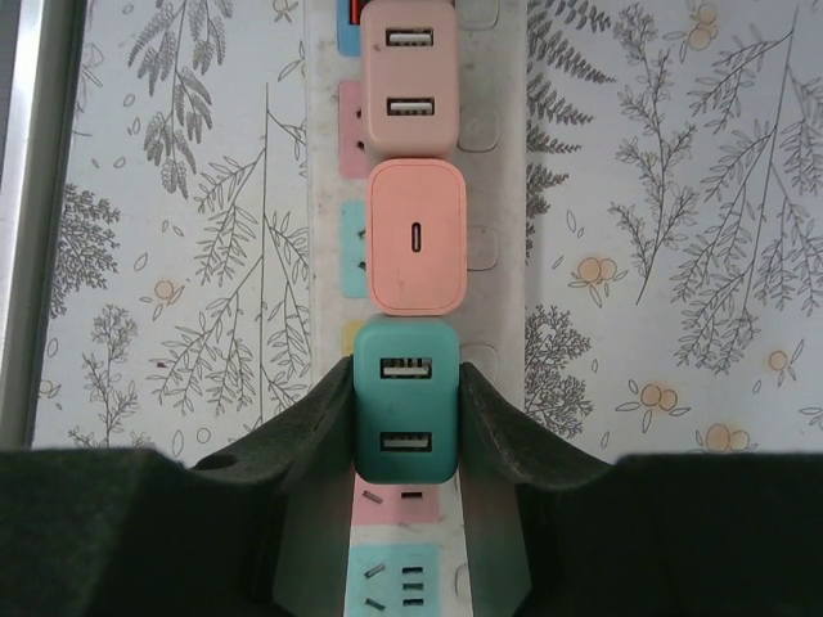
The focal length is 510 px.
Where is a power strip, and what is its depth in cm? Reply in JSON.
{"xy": [490, 157], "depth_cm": 17.8}
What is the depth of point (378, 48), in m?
0.130
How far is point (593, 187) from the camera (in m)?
0.211
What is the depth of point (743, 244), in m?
0.216
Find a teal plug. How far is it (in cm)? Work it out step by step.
Pixel: (406, 356)
Edges: (406, 318), (406, 482)
Apparent size = 482 − 318 = 164 px
Actual size ≈ 4.0 cm
Distance = focal length × actual size / apparent size = 510 × 4.0 / 164 = 12.4 cm
